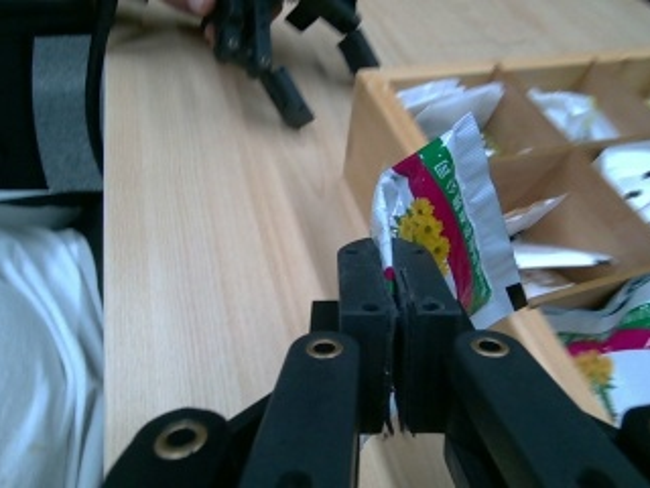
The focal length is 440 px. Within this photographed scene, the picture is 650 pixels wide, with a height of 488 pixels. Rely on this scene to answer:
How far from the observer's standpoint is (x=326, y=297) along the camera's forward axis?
9.12 inches

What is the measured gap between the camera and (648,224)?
173 millimetres

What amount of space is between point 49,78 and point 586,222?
1619 mm

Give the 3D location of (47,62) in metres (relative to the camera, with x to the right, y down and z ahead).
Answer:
(-0.889, -0.585, 1.448)

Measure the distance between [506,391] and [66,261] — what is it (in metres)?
0.314

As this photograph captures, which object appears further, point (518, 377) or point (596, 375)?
point (596, 375)

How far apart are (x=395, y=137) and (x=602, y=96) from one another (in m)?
0.150

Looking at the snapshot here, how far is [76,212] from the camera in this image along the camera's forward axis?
34.5 cm

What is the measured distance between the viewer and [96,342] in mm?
267

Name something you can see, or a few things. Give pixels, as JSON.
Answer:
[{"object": "tea sachet", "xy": [441, 228]}]

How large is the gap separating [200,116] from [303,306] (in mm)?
170

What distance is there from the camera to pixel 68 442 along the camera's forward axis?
0.217 meters

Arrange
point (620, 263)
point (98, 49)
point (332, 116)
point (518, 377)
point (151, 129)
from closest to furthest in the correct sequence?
1. point (518, 377)
2. point (620, 263)
3. point (151, 129)
4. point (332, 116)
5. point (98, 49)

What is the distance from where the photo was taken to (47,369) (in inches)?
8.84

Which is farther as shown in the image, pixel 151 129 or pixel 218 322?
pixel 151 129

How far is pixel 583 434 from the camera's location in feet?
0.167

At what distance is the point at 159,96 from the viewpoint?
0.327m

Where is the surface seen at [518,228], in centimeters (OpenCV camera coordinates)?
(10.3, -0.8, 23.0)
